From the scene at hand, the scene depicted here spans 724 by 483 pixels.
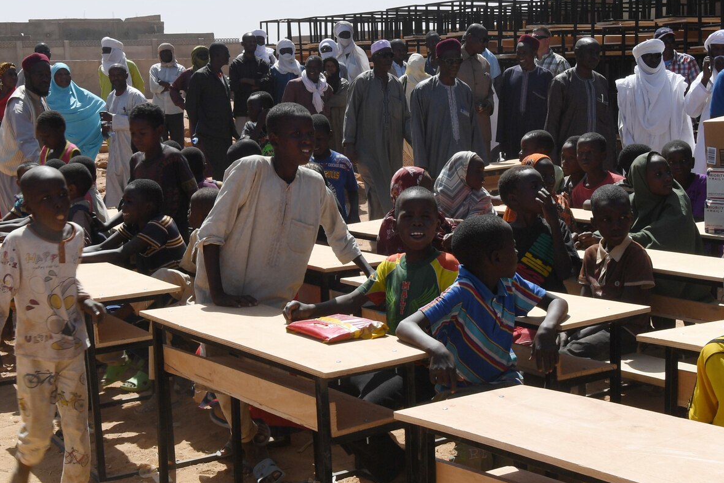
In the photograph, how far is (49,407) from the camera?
4476 millimetres

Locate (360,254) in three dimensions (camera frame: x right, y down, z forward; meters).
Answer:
(-0.01, 0.06, 5.03)

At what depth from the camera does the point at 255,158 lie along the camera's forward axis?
4801mm

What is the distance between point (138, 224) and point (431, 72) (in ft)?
21.6

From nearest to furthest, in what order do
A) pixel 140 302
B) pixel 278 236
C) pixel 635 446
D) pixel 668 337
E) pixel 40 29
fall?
1. pixel 635 446
2. pixel 668 337
3. pixel 278 236
4. pixel 140 302
5. pixel 40 29

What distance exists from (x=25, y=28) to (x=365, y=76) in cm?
3245

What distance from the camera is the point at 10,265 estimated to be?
4.42 metres

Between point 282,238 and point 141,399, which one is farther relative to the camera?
point 141,399

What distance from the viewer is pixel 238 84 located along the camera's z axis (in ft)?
41.0

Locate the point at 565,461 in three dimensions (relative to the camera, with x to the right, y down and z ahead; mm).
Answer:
(471, 510, 2448)

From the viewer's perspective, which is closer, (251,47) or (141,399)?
(141,399)

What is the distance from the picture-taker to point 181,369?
4.48 m

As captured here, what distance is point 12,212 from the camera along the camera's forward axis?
301 inches

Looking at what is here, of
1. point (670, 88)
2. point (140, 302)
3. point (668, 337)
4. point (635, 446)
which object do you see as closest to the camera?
point (635, 446)

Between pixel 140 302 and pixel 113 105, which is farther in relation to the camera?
pixel 113 105

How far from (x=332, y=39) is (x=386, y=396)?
15361 millimetres

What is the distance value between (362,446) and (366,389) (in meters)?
0.24

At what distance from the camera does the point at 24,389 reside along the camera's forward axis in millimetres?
4449

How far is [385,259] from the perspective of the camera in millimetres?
5141

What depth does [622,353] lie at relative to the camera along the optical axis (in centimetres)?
490

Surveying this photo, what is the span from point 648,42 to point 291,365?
6492mm

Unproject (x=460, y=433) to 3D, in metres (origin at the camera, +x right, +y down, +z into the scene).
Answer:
(0.25, 0.49, 2.73)

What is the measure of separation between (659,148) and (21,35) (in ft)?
111
